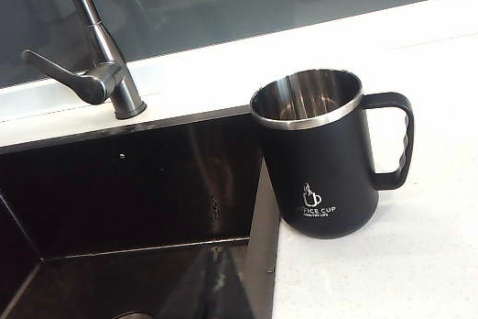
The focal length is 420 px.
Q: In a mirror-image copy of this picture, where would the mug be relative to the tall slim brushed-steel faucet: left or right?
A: Left
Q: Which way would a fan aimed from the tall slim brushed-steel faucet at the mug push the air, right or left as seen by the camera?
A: Right
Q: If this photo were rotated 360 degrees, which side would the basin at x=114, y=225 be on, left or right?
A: Left
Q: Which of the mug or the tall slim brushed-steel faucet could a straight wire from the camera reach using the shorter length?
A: The mug
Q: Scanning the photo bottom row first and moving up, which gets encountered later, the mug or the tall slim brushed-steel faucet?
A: The tall slim brushed-steel faucet
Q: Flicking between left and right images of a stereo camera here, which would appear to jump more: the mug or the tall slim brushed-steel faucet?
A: The mug
